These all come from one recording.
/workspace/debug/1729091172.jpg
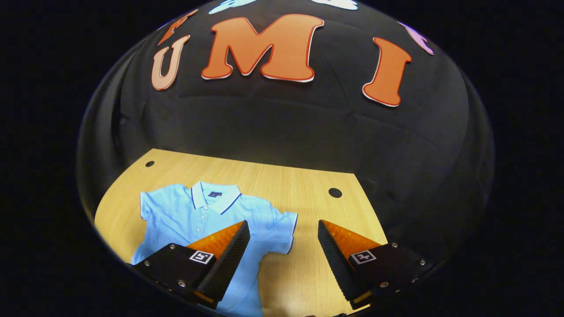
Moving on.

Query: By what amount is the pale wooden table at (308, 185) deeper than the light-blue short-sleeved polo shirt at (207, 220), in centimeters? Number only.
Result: 18.0
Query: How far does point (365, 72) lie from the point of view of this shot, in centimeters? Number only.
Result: 28.1
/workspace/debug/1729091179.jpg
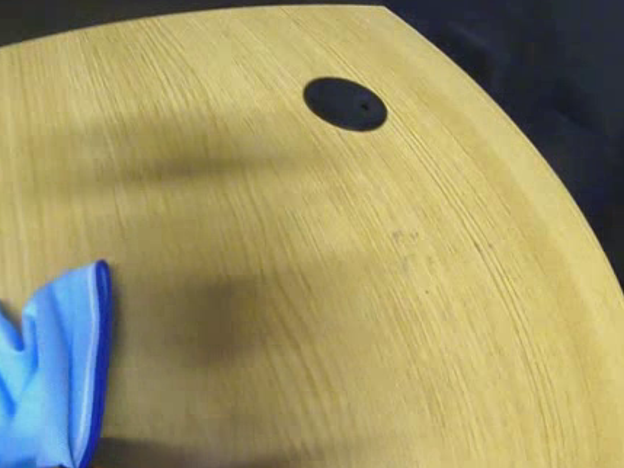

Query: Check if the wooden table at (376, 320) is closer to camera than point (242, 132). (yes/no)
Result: yes
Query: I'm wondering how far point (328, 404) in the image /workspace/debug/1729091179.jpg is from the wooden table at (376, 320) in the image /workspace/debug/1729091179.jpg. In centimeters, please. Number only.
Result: 4.6
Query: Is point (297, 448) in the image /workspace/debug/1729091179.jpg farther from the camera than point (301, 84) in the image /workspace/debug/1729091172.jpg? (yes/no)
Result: no
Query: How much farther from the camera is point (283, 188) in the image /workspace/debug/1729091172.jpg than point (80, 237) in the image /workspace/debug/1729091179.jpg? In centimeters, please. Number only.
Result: 26.8
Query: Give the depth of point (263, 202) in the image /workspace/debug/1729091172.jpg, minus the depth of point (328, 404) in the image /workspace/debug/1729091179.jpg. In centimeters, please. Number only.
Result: 20.4
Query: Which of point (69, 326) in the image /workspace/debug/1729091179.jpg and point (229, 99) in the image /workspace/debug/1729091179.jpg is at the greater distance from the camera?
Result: point (229, 99) in the image /workspace/debug/1729091179.jpg
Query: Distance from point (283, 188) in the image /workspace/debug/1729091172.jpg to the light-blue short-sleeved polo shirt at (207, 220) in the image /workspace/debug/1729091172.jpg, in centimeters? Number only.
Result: 26.1
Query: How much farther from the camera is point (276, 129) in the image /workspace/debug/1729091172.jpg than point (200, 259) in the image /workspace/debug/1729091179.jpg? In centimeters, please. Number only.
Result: 26.0
